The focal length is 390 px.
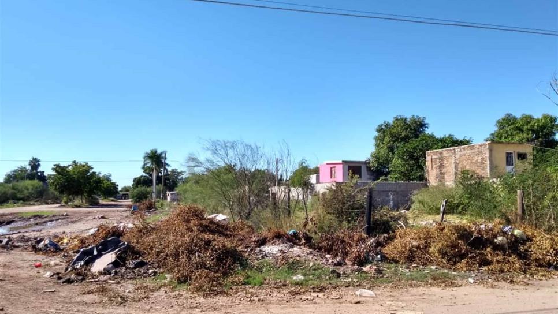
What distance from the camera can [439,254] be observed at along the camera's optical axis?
8969mm

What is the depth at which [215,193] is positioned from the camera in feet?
55.1

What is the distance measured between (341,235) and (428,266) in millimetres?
2128

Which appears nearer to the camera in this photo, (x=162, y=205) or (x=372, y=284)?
(x=372, y=284)

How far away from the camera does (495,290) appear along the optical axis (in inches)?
283

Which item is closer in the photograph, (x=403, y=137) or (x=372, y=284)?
(x=372, y=284)

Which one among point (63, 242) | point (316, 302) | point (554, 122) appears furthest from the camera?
point (554, 122)

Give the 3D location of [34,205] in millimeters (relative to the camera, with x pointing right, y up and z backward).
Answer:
(-33679, -6656, -53406)

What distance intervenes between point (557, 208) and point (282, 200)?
8447 mm

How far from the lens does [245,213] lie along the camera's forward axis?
50.3ft

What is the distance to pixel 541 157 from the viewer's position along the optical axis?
16469 mm

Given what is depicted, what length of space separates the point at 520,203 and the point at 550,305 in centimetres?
569

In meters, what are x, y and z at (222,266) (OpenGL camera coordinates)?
(-1.20, -2.32, -8.16)

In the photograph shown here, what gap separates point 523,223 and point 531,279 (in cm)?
332

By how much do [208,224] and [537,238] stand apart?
8.60 metres

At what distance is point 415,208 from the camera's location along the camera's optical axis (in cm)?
2133

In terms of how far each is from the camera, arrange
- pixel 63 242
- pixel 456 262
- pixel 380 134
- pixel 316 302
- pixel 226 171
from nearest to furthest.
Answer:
1. pixel 316 302
2. pixel 456 262
3. pixel 63 242
4. pixel 226 171
5. pixel 380 134

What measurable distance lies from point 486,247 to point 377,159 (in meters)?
31.8

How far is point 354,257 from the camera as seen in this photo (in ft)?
29.2

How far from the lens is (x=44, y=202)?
5859cm

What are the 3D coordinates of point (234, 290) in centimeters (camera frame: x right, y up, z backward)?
(-81, -243, -704)

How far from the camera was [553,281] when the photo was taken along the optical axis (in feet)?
26.2

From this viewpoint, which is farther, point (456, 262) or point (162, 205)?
point (162, 205)
